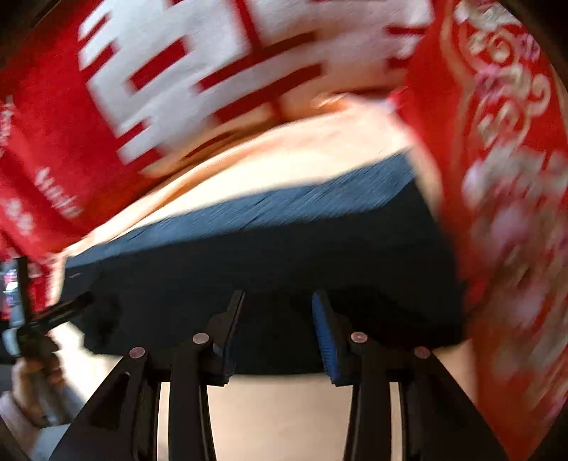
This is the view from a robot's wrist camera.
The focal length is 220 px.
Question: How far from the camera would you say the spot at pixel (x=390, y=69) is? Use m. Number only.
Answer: 0.168

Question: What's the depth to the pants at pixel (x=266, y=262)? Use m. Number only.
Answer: 0.196

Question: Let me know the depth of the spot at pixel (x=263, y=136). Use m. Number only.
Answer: 0.243

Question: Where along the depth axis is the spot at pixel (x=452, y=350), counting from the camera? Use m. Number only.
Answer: 0.109

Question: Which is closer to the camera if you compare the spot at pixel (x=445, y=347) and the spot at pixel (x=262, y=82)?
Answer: spot at pixel (x=445, y=347)

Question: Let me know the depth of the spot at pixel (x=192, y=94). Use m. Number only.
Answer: 0.179

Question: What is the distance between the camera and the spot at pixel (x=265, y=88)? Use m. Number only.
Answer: 0.189

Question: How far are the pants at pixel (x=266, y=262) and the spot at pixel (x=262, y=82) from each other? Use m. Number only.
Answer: 0.183

